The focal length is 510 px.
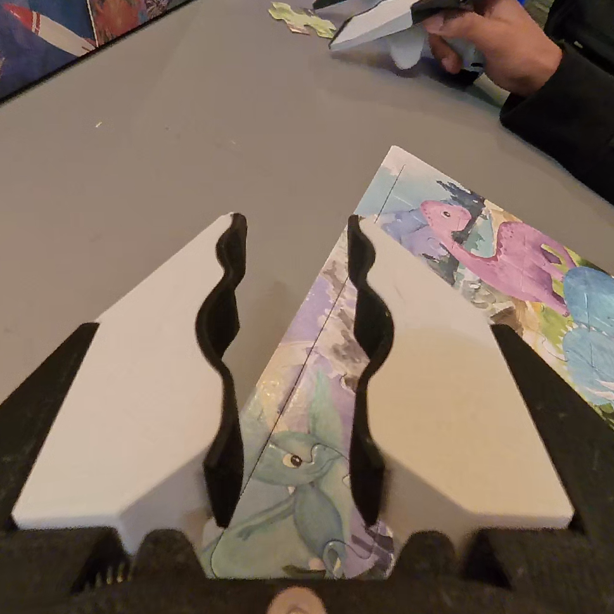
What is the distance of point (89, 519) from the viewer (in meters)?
0.07

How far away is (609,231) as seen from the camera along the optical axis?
0.39 metres

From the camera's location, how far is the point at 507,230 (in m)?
0.34

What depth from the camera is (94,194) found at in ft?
0.72

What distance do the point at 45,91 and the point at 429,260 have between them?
0.22m

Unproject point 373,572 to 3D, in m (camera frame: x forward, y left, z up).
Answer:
(0.171, -0.021, -0.085)

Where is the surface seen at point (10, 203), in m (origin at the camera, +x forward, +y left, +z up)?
(0.201, 0.118, 0.042)

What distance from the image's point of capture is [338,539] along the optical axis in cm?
17.4

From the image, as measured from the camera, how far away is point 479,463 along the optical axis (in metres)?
0.07

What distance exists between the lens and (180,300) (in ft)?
0.33

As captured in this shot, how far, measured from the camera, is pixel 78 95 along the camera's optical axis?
254 mm

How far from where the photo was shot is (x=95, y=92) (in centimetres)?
26.0

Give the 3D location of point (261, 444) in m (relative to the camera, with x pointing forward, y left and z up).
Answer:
(0.182, 0.016, -0.047)
